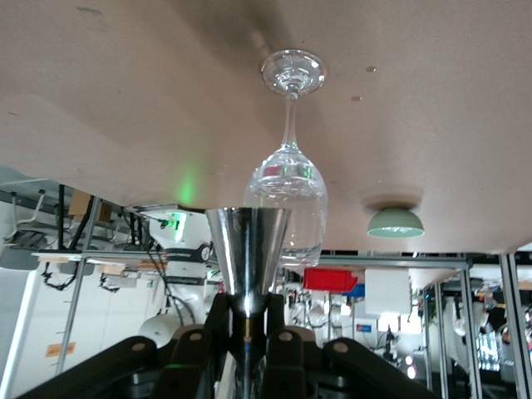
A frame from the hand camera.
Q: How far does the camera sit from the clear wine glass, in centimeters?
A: 28.1
